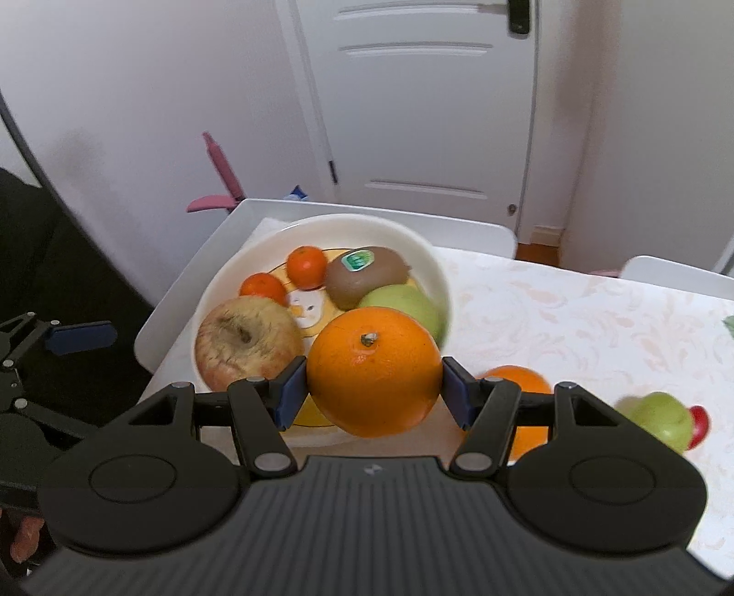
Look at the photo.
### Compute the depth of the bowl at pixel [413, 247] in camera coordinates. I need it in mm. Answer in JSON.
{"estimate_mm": 272}

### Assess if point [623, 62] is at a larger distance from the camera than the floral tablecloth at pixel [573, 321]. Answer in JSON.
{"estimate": true}

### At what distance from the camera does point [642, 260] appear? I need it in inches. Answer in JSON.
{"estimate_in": 8.8}

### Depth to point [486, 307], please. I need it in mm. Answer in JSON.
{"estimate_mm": 259}

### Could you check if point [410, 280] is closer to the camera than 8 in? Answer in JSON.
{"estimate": false}

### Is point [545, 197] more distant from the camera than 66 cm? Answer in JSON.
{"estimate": true}

